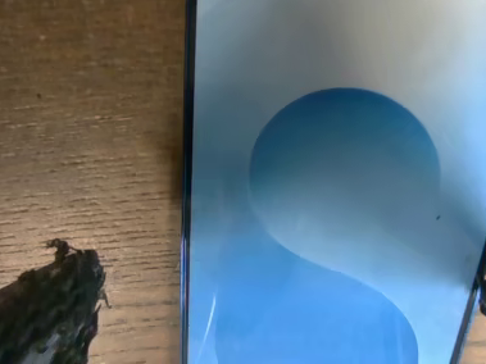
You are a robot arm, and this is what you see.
Question: How far does the hand need to go straight ahead to be even with the phone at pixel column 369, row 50? No need to be exact.
Answer: The approach depth from the fingertips to the phone is about 16 mm.

Question: On which side, left or right, of the fingers is the phone?
Answer: To reach the phone, the hand has to go right.

